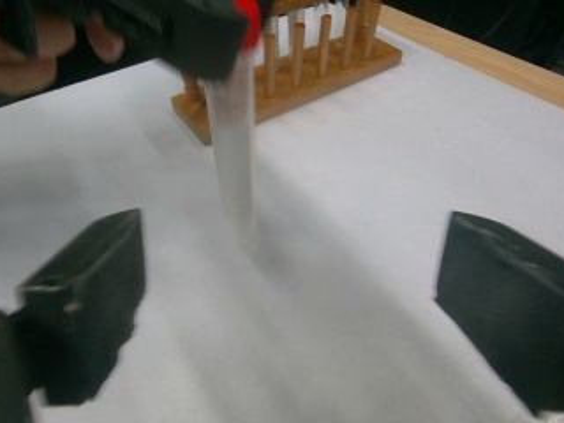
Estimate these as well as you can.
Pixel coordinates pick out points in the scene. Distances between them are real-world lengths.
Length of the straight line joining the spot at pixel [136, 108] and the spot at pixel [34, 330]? Looks like 34.3 centimeters.
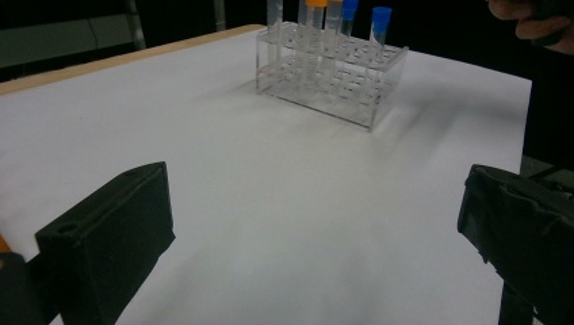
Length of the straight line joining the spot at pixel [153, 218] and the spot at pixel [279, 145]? Looks like 21.4 centimeters.
